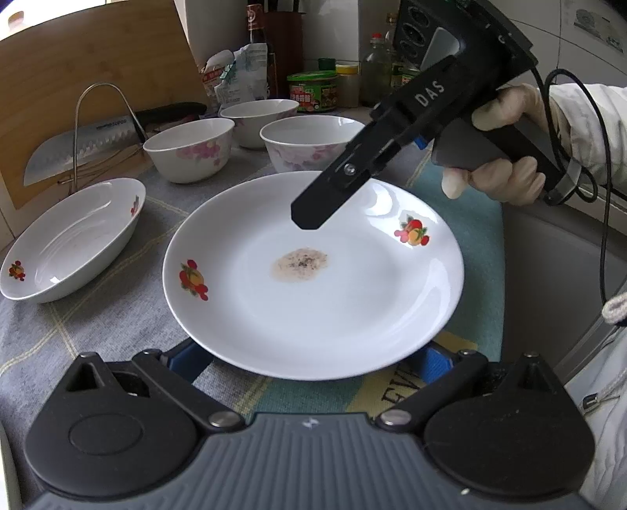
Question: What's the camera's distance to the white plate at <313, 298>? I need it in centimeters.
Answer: About 16.9 cm.

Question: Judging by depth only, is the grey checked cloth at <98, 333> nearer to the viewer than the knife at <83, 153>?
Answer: Yes.

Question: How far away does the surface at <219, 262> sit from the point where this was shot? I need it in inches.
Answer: 7.1 in.

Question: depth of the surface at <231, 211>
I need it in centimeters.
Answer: It's roughly 19.8 cm from the lens.

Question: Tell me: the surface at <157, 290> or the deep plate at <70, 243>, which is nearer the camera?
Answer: That's the surface at <157, 290>.

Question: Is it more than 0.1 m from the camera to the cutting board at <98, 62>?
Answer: Yes.

